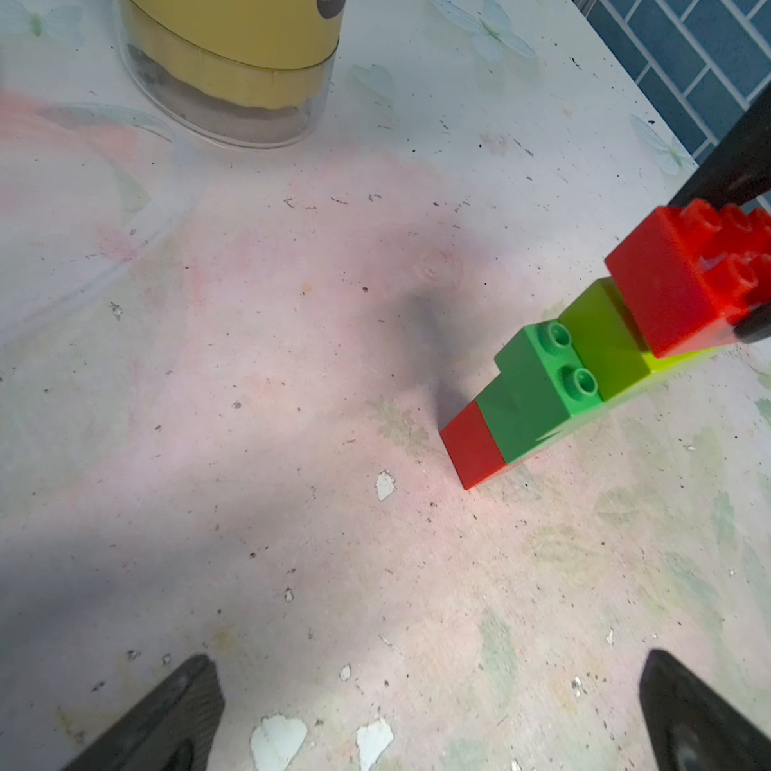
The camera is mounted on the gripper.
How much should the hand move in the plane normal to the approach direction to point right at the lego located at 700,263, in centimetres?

6.2 right; 7.2 up

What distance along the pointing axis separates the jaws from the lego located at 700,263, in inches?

1.6

